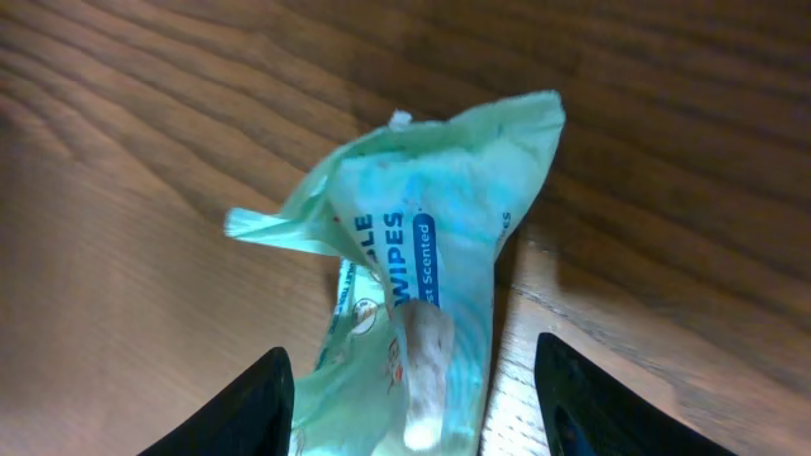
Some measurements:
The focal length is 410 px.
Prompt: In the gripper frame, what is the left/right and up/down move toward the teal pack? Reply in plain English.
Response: Translate 0.2 cm right and 4.1 cm up.

